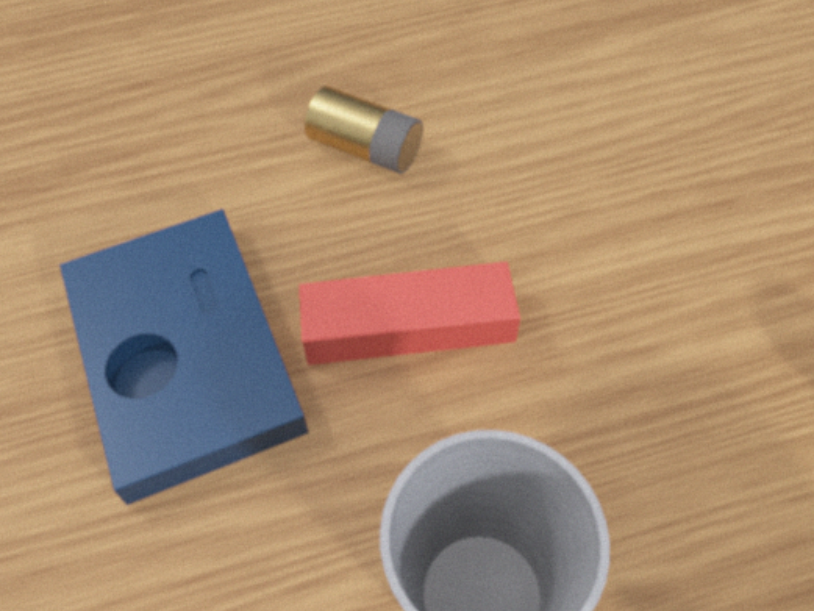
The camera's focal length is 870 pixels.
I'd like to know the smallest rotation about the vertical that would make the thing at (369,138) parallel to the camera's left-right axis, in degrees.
Roughly 28°

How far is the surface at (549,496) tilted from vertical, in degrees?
Roughly 8°

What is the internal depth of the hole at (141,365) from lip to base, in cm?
Roughly 1.7 centimetres

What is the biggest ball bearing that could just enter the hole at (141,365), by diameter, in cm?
Roughly 3.6 centimetres

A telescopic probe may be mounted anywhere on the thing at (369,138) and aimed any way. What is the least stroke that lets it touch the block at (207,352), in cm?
Roughly 7.1 centimetres

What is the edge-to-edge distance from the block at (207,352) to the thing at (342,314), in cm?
Roughly 1.2 centimetres

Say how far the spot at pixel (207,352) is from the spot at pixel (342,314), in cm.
Roughly 6.9 centimetres

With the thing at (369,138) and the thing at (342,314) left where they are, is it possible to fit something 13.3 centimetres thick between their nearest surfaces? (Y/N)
N

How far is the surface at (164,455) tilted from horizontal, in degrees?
Roughly 0°

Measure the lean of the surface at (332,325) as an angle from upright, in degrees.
Roughly 90°

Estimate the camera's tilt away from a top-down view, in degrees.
Roughly 31°

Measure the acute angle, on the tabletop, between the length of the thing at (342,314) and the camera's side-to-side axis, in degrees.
Roughly 7°

